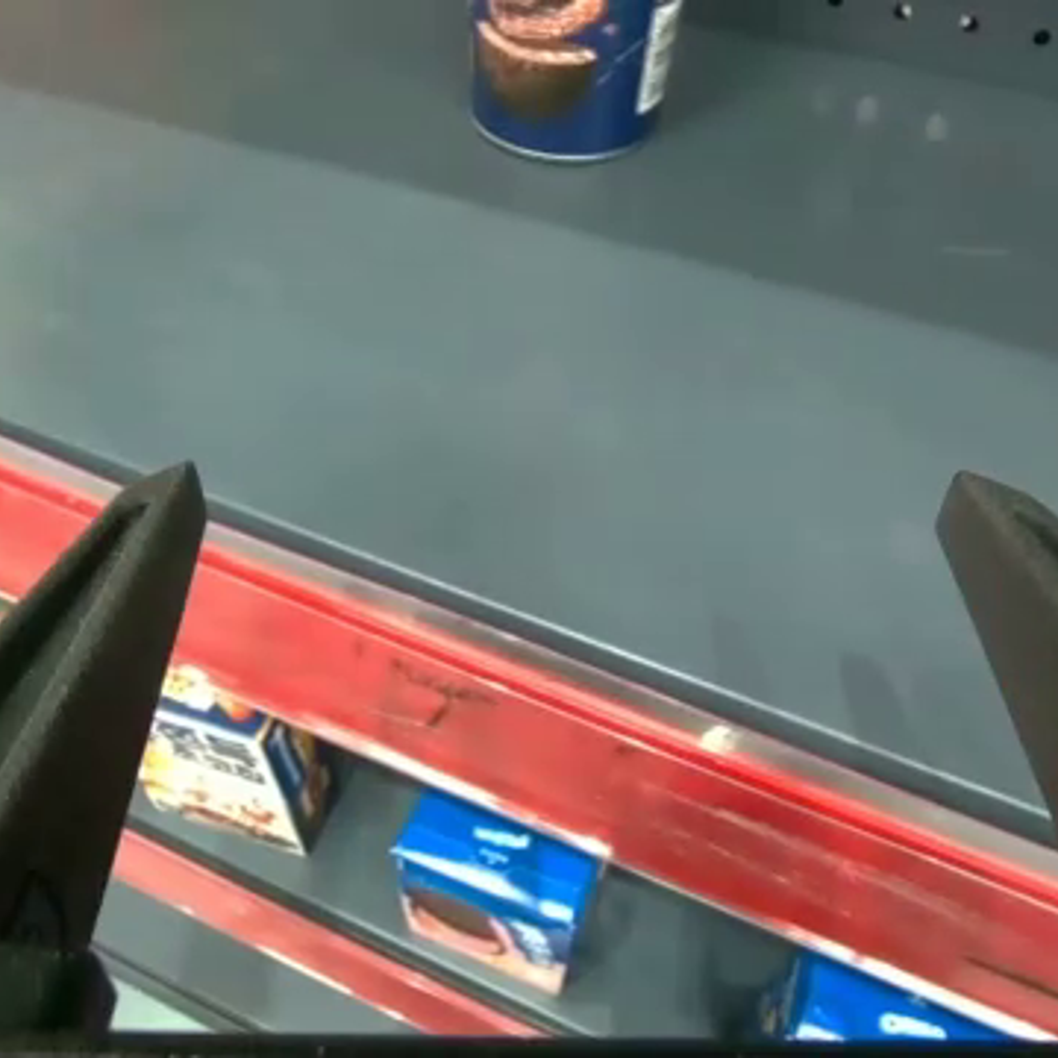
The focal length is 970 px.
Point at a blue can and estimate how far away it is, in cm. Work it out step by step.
Location: (568, 54)
Edge pixels: (474, 80), (665, 80)
Size in the image = 665 - 474 = 191 px
Real size ~ 6.6 cm
Depth = focal length * real size / size in the image = 970 * 6.6 / 191 = 33.5 cm
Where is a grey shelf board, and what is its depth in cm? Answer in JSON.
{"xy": [615, 386], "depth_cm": 27.6}
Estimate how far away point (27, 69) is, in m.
0.365
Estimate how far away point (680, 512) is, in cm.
25.1
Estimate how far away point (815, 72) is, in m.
0.379
